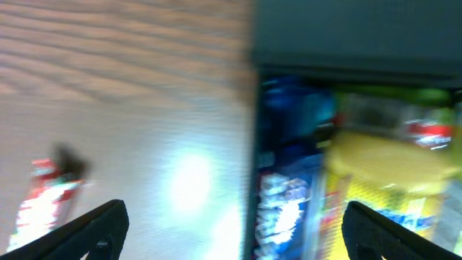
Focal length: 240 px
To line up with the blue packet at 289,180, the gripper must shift right.
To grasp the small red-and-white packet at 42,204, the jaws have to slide left.
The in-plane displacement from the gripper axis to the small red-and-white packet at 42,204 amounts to 16.5 centimeters left and 7.3 centimeters down.
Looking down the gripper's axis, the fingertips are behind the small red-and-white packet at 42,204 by 8.1 centimeters.
